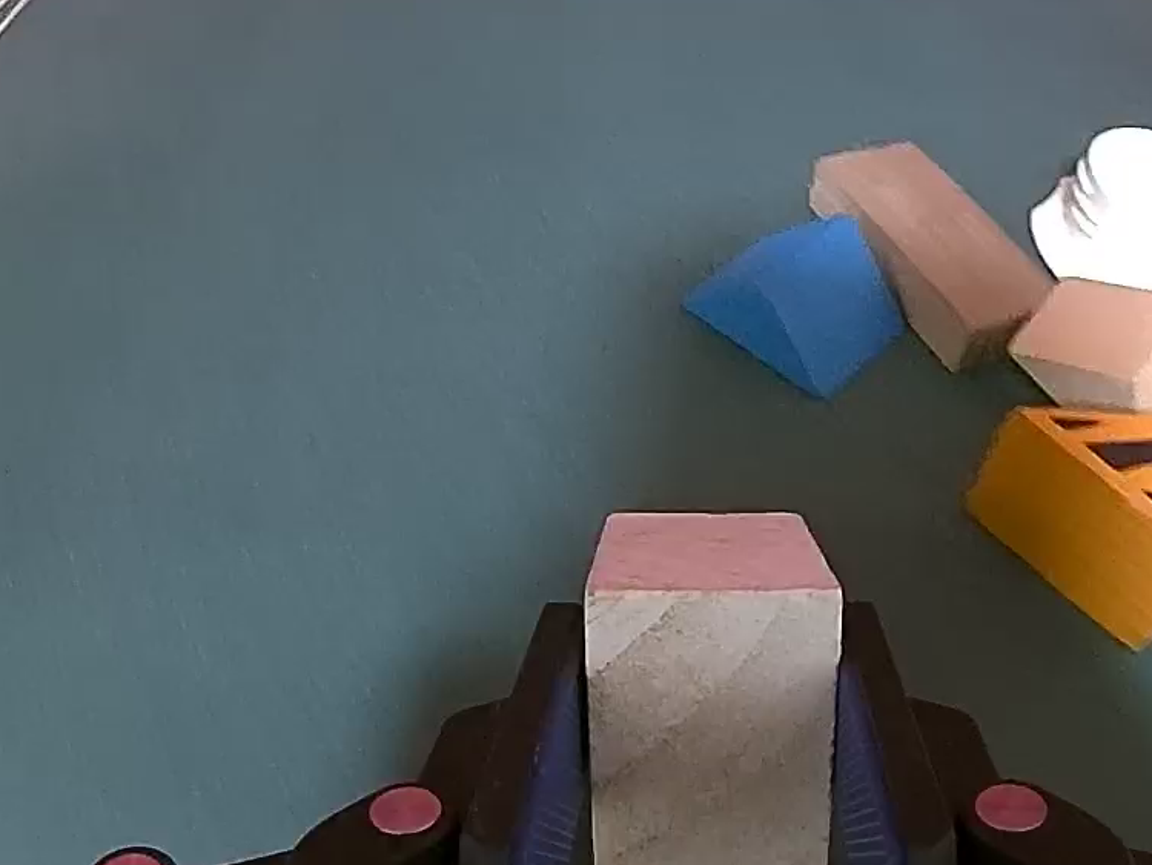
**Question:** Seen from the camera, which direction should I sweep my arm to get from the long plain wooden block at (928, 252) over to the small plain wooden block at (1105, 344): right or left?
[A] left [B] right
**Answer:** [B] right

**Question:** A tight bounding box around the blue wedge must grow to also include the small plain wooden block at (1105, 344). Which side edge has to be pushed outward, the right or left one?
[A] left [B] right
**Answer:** [B] right

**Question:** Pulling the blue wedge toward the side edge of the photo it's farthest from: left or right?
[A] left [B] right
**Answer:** [A] left

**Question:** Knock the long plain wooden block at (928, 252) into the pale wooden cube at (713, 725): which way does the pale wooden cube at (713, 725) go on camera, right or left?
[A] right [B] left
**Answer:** [B] left

